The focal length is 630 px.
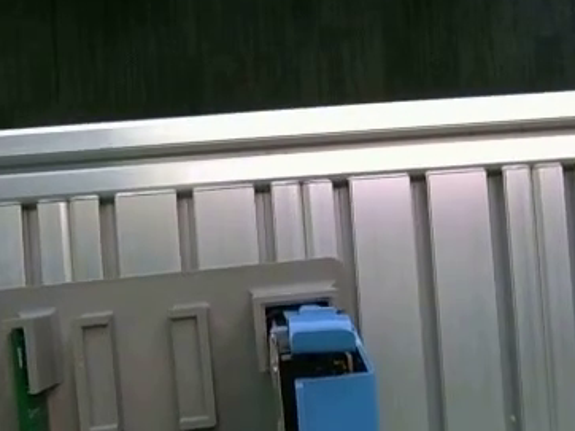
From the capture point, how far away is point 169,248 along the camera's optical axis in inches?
12.48

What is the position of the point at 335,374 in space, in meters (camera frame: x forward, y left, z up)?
(0.159, -0.012, -0.041)

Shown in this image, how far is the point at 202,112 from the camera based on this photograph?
114.2cm

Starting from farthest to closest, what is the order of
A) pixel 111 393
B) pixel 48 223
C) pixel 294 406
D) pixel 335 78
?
pixel 335 78 → pixel 48 223 → pixel 111 393 → pixel 294 406

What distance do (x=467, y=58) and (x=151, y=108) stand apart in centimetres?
58.1

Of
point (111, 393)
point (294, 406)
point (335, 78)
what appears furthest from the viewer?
point (335, 78)

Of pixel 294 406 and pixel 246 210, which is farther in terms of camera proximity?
pixel 246 210

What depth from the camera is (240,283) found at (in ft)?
1.015

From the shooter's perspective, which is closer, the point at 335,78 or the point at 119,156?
the point at 119,156

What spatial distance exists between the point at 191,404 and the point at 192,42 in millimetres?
952

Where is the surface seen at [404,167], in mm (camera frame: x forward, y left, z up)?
(324, -60, 24)

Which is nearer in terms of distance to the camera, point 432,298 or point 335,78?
point 432,298

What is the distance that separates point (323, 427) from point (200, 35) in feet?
3.536

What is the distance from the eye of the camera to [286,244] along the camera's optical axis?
31.9cm

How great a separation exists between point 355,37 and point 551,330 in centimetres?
92.8

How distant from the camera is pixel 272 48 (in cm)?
115.6

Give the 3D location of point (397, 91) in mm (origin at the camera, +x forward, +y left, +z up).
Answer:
(1156, -200, 223)

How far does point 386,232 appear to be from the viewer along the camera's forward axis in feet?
1.051

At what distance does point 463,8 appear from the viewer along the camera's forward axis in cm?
118.0

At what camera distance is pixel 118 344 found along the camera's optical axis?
30.4 cm

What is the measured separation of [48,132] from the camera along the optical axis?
1.055 feet

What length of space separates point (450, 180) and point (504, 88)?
92.4 centimetres

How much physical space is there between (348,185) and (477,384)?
12.1 cm
